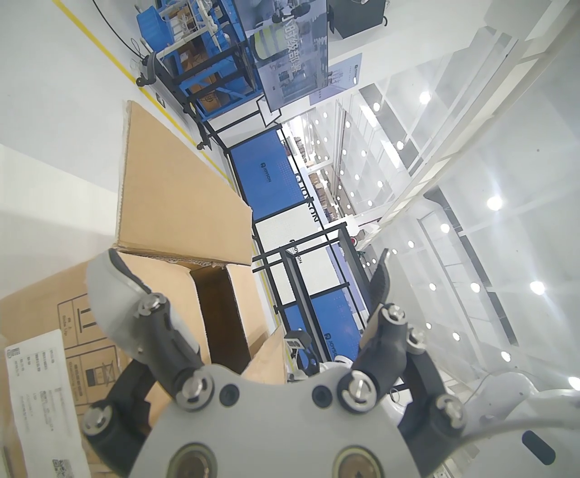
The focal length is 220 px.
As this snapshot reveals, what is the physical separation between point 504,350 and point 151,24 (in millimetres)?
7863

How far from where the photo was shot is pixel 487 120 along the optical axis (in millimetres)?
3522

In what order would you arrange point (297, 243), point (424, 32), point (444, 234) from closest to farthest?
point (297, 243) → point (424, 32) → point (444, 234)

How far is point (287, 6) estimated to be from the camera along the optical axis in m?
1.739

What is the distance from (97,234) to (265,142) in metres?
3.734

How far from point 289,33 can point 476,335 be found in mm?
6511

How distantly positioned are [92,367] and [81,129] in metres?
1.512

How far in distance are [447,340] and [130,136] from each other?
7100mm

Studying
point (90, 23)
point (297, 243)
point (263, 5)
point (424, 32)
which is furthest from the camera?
point (424, 32)

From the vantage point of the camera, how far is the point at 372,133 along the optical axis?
481.4 centimetres

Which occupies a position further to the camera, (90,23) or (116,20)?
(116,20)

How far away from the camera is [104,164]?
117.9cm

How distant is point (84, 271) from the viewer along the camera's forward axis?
141 millimetres

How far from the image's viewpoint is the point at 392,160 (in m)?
4.765

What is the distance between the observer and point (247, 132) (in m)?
3.594

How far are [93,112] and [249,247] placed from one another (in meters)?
1.537

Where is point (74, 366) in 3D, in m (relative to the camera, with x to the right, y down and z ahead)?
(-0.132, 0.081, 0.131)

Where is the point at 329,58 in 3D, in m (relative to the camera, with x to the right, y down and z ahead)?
(0.707, -2.499, 2.812)

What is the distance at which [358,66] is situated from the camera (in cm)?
304.1

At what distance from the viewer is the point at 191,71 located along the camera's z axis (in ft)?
7.225

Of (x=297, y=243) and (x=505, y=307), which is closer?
(x=297, y=243)

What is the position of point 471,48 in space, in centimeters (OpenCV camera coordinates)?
(307.2, -308.4, 303.6)
